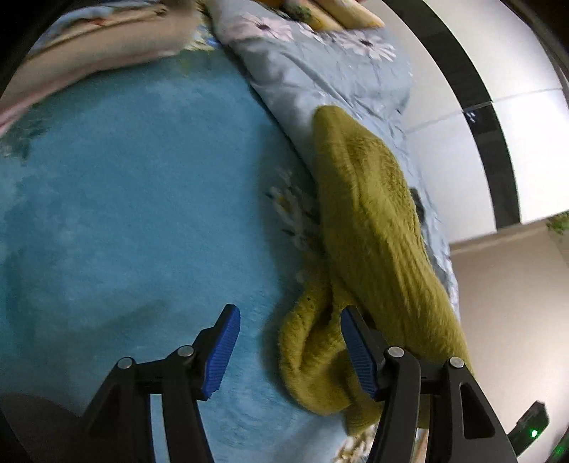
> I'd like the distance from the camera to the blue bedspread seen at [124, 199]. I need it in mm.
Looks like 139 mm.
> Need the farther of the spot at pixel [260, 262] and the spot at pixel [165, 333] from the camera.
The farther one is the spot at pixel [260, 262].
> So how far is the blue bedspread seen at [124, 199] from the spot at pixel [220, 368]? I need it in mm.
roughly 149 mm
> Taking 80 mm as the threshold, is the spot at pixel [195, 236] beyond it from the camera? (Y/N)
Y.
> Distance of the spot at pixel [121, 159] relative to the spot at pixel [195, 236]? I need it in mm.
The distance is about 97 mm.
